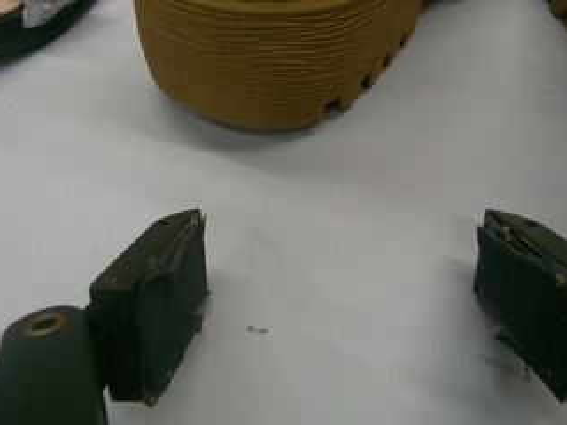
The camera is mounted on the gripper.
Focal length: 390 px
### Find the distance between the tan boot near (279, 61) and the camera. [m]
0.115

### Depth-wise, the spot at pixel (473, 167) or the spot at pixel (413, 98): which comes first?
spot at pixel (473, 167)

### Depth estimate for the spot at pixel (71, 101), please. [m]
0.157

